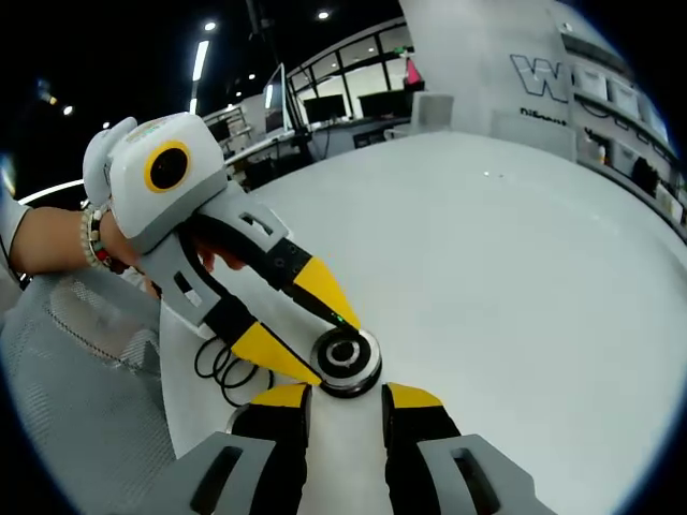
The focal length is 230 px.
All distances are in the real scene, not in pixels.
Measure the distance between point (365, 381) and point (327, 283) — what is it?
58 millimetres

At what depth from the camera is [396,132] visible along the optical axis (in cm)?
142.3

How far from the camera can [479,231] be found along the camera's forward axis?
0.215 meters

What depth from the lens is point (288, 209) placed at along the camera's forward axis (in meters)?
0.357

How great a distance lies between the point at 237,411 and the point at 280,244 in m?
0.102

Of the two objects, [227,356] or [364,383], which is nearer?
[364,383]

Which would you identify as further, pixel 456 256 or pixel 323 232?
pixel 323 232

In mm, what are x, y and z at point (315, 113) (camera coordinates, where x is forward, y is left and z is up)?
(2126, 364, 1865)

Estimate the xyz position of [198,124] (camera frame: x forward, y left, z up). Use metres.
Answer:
(0.080, 0.078, 0.078)

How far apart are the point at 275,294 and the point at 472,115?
208.3cm

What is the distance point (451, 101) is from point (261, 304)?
1820 mm

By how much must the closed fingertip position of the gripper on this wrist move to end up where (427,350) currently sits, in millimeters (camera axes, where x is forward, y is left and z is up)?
(7, -48, 13)

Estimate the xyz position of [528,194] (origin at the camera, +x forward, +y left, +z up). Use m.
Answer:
(0.266, -0.300, 0.130)

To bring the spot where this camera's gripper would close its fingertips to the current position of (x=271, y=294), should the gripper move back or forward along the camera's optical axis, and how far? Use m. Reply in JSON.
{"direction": "forward", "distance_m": 0.078}

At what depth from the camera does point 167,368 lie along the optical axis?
0.152 meters

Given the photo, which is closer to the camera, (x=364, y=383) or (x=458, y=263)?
(x=364, y=383)

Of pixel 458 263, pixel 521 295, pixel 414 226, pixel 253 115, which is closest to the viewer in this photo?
pixel 521 295

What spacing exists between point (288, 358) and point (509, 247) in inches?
8.75

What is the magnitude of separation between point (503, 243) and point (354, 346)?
18.8cm

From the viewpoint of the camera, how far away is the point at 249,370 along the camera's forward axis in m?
0.144

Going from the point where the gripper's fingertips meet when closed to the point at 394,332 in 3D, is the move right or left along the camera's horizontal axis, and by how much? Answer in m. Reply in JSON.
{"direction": "right", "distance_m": 0.029}

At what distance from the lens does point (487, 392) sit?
10.0 centimetres

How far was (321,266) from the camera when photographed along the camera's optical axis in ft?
0.414

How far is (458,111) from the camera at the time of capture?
1.269 meters

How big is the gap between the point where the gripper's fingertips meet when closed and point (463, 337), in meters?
0.076

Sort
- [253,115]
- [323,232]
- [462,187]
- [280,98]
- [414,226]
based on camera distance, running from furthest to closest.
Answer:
1. [253,115]
2. [280,98]
3. [462,187]
4. [323,232]
5. [414,226]

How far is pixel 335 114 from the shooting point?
2.244 metres
